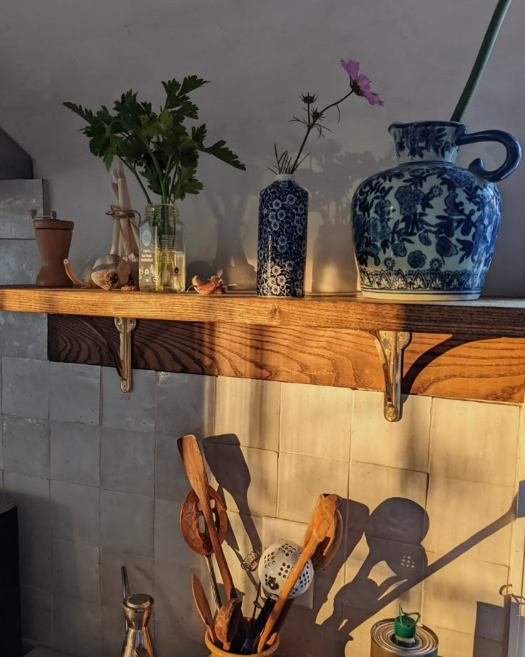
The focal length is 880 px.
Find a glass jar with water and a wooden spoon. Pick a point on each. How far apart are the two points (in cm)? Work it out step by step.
Glass jar with water: pixel (162, 250), depth ~ 119.7 cm
Wooden spoon: pixel (201, 492), depth ~ 125.9 cm
Gap in the image plane ~ 34.5 cm
Depth gap = 125.9 - 119.7 = 6.2 cm
Straight-line distance = sqrt(gap in the image plane**2 + depth gap**2) = sqrt(34.5**2 + 6.2**2) = 35.1 cm
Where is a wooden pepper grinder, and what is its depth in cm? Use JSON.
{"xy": [52, 248], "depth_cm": 130.0}
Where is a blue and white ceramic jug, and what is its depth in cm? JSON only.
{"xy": [430, 216], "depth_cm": 100.5}
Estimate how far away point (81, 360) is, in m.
1.425
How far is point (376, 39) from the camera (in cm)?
120.1
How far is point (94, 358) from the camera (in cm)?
141.1
